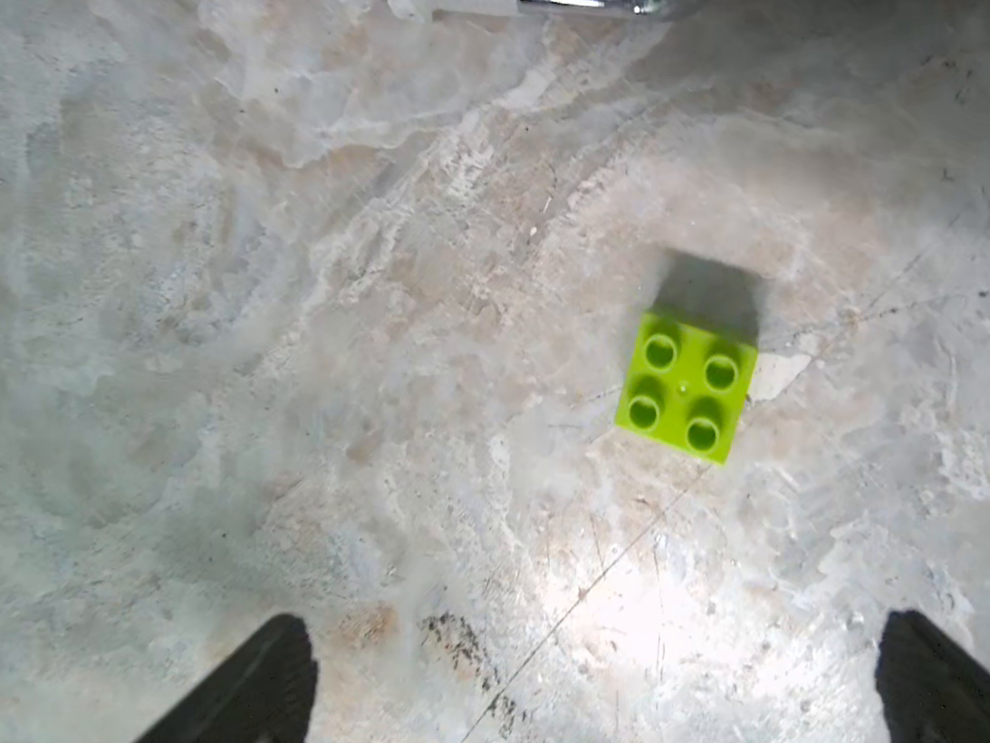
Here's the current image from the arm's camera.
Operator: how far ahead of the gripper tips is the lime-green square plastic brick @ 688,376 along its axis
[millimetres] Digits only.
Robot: 73
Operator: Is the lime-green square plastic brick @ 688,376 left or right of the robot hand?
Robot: right
